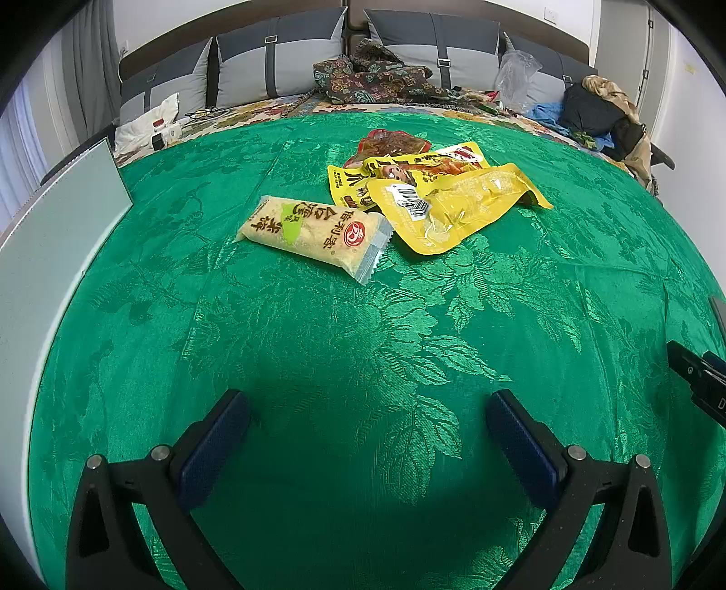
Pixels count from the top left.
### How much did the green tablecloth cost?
Can't tell from the photo.

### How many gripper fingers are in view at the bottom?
There are two gripper fingers at the bottom.

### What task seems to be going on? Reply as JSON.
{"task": "picking up or sorting packaged snacks on a table"}

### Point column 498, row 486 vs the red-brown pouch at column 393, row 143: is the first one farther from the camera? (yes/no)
no

